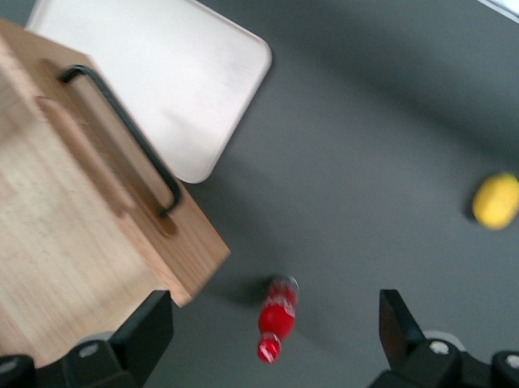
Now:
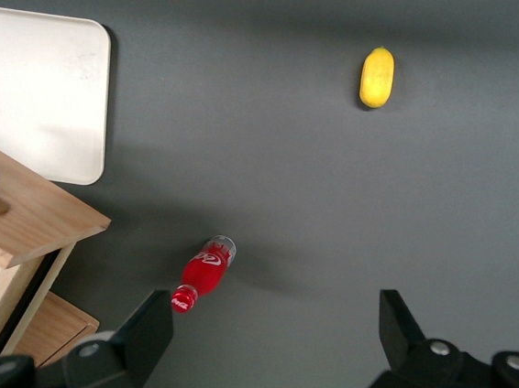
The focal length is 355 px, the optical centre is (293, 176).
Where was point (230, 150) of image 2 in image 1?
[333, 205]
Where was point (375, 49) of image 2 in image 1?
[505, 173]
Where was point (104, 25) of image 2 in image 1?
[271, 47]
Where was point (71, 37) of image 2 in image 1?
[232, 43]
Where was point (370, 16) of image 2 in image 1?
[512, 141]
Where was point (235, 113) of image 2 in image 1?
[352, 174]
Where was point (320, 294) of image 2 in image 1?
[355, 362]
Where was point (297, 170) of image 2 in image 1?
[385, 247]
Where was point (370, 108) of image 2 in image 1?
[475, 220]
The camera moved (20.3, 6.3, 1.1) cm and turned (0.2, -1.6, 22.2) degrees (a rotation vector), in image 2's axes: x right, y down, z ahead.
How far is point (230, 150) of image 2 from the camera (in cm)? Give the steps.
Same point in image 1: (333, 205)
Lens distortion: small
Corrected for the turn = (333, 205) rotated by (-0.2, 1.6, -22.2) degrees = (351, 187)
Disparity in x = 351 - 230 = 121 px
Pixels from centre = 351 - 293 = 58 px
Depth = (focal length × move right - pixels from centre × move ahead) / disparity = (355 × 20.3 - 58 × 1.1) / 121 = (7206.5 - 63.8) / 121 = 7142.7 / 121 = 59.0 cm
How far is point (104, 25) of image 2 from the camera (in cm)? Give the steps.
Same point in image 1: (271, 47)
Lens distortion: small
Corrected for the turn = (271, 47) rotated by (-0.2, 1.6, -22.2) degrees = (234, 65)
Disparity in x = 234 - 104 = 130 px
Pixels from centre = 234 - 293 = -59 px
Depth = (focal length × move right - pixels from centre × move ahead) / disparity = (355 × 20.3 - (-59) × 1.1) / 130 = (7206.5 - (-64.9)) / 130 = 7271.4 / 130 = 55.9 cm
